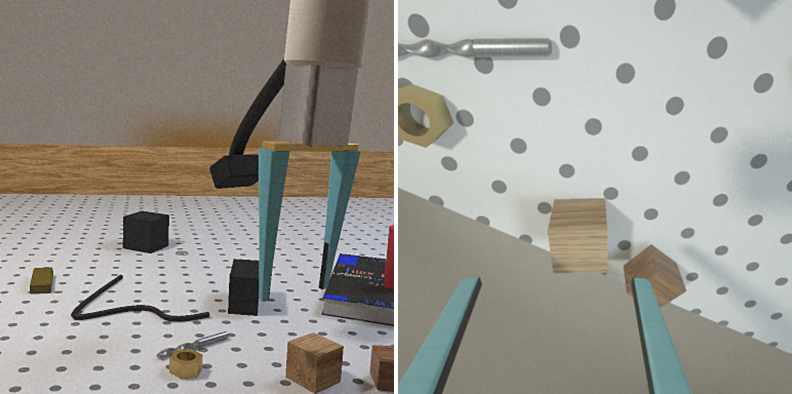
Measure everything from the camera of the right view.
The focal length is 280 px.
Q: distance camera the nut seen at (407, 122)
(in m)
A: 0.145 m
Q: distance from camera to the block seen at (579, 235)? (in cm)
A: 15.2 cm
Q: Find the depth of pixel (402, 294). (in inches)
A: 51.4 in
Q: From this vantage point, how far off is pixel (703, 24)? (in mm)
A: 128 mm
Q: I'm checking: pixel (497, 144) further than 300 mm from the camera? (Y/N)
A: N
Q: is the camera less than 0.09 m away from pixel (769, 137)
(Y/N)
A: N
